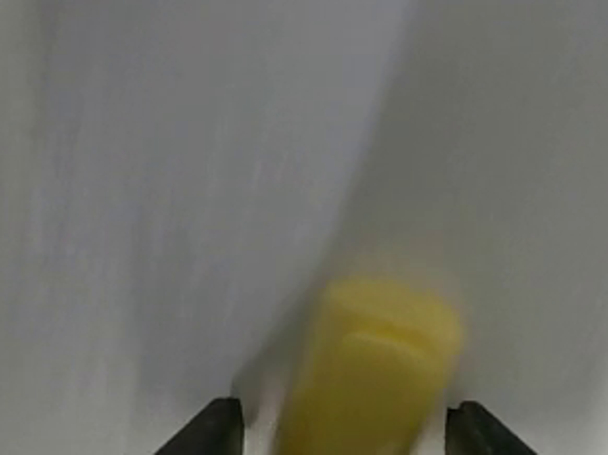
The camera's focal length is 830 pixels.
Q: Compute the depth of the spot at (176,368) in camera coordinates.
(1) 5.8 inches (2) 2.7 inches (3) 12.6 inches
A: (1)
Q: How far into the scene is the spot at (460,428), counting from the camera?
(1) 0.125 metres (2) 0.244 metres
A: (1)
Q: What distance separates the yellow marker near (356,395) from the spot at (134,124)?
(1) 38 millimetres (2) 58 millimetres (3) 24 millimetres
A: (2)
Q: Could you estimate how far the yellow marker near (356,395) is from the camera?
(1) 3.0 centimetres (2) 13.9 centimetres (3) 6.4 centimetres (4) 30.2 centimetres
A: (2)
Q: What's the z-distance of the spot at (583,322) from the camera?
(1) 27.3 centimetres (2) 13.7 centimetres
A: (2)
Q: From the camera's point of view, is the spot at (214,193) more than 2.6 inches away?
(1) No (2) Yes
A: (2)
